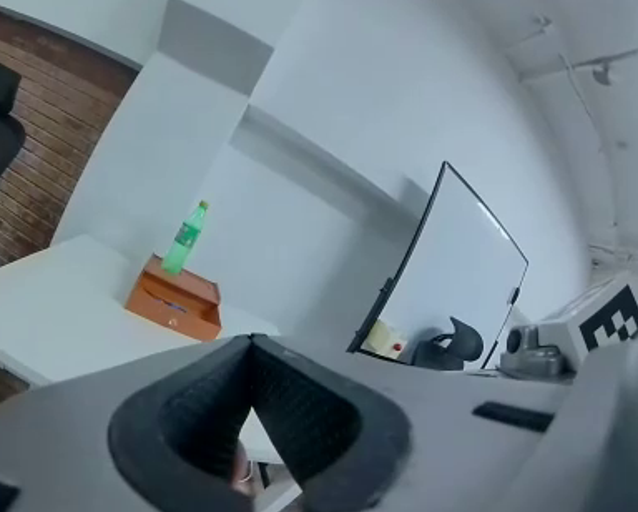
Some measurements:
<question>Less than 0.9 m between the lens and the spot at pixel <203, 328>?</question>
<answer>Yes.</answer>
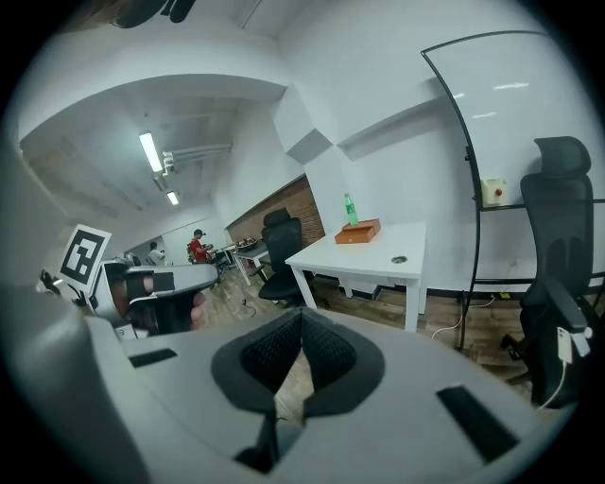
<question>Less than 1 m between the lens and the spot at pixel <261, 301>?</question>
<answer>No.</answer>
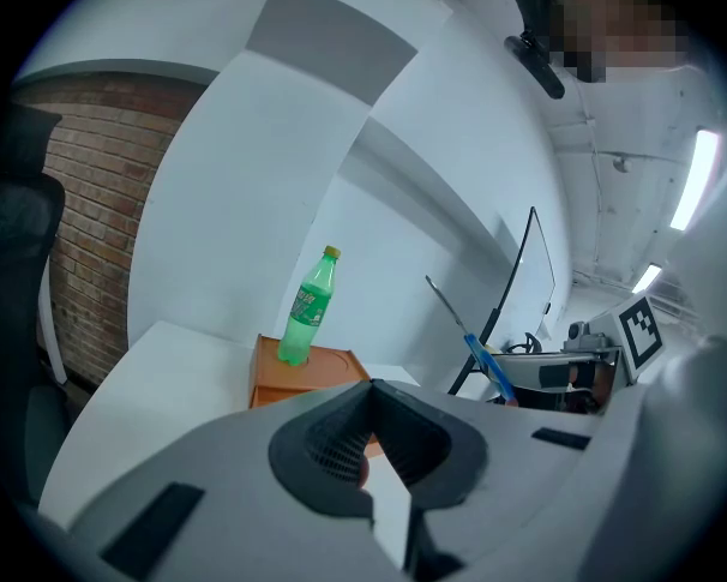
<question>Less than 0.4 m between the lens and the spot at pixel <412, 241>?</question>
<answer>No.</answer>
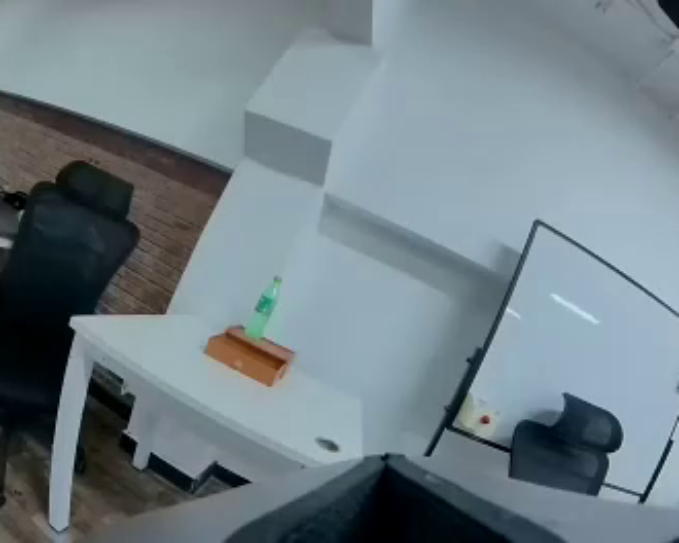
<question>Less than 0.59 m between the lens and the spot at pixel <237, 270>?</question>
<answer>No.</answer>
